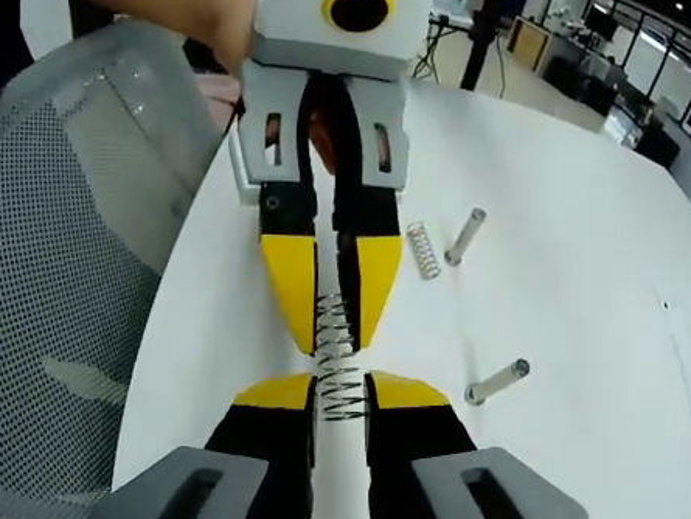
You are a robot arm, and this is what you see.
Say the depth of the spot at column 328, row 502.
15.2 centimetres.
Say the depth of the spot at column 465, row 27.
38.5 centimetres.
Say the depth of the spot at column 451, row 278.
26.8 centimetres.
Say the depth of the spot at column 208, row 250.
24.6 centimetres.
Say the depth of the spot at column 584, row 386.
21.6 centimetres.
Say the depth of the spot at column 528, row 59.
378.7 centimetres.
